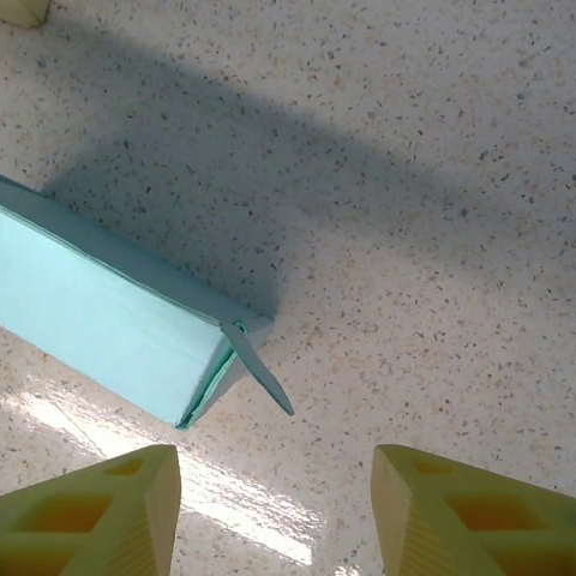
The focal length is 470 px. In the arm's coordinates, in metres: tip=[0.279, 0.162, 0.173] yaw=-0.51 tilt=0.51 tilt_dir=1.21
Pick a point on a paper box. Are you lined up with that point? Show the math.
Paper box: at (70, 287)
Going straight down, the gripper lands at: (298, 369)
Error right in the image ≈ -0.074 m
Error up in the image ≈ 0.041 m
Image right, in the arm's axes = (cos(yaw), sin(yaw)) = (cos(-0.51), sin(-0.51)) = (0.873, -0.488)
Image up, in the arm's axes = (-sin(yaw), cos(yaw)) = (0.488, 0.873)
Move = error right * image right + error up * image up = -0.074 * (0.873, -0.488) + 0.041 * (0.488, 0.873) = (-0.045, 0.072) m
Target = tip + move = (0.279, 0.162) + (-0.045, 0.072) = (0.234, 0.234) m
Length of the move = sqrt((-0.045)^2 + 0.072^2) = 0.085 m
Lined up (within 0.02 m)? 0.085 >= 0.02, so no
